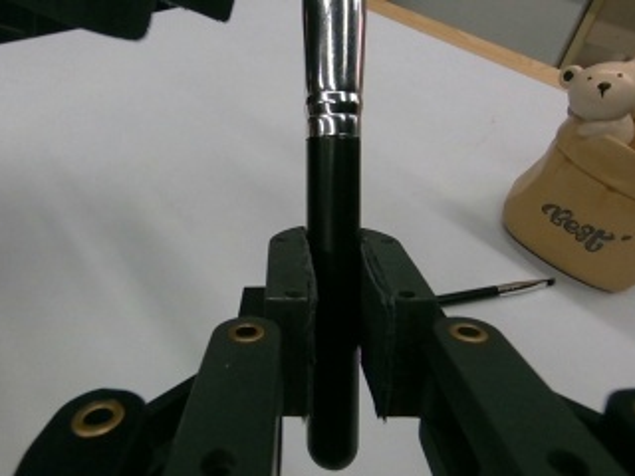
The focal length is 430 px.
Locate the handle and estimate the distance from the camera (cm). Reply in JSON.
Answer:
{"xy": [332, 298], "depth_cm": 8.2}

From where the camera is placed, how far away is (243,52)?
16.07 inches

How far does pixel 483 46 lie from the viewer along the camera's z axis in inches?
19.86

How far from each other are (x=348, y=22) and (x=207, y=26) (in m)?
0.43

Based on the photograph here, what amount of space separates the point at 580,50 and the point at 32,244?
151.4 cm

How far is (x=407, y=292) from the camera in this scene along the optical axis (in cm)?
7.1

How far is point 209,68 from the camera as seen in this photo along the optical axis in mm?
380

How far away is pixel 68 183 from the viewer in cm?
26.1

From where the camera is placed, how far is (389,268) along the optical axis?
7.7 centimetres

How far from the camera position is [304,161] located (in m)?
0.30

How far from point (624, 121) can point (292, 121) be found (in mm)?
207

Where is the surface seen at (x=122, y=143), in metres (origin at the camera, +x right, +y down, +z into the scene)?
(-0.137, -0.066, 0.293)

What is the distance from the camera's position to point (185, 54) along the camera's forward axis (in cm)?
39.5

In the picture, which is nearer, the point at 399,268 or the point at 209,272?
the point at 399,268

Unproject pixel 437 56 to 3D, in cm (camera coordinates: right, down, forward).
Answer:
(11.8, -17.9, 43.1)

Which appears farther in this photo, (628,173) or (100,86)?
(100,86)

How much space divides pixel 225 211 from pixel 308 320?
196 mm

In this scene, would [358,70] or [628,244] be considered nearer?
[358,70]
